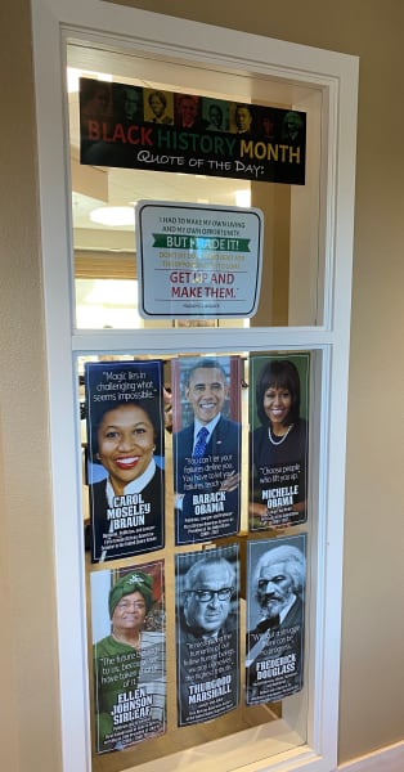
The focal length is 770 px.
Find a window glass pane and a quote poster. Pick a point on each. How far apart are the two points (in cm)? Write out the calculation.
Window glass pane: at (156, 185), depth ~ 174.1 cm
Quote poster: at (124, 457), depth ~ 178.2 cm
Offset in the image plane ~ 61.9 cm
Depth offset = 178.2 - 174.1 = 4.1 cm
Distance = sqrt(offset in the image plane**2 + depth offset**2) = sqrt(61.9**2 + 4.1**2) = 62.0 cm
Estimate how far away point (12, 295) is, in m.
1.580
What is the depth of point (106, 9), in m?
1.583
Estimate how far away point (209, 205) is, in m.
1.789
